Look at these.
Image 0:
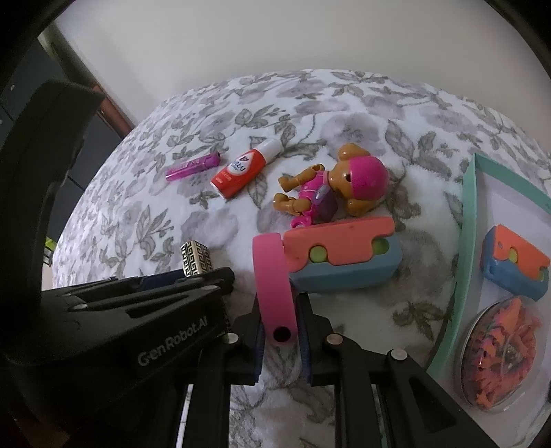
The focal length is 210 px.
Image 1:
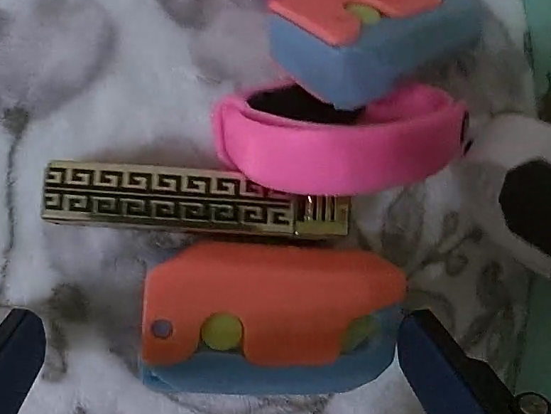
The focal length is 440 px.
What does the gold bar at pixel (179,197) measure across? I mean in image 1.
0.6 inches

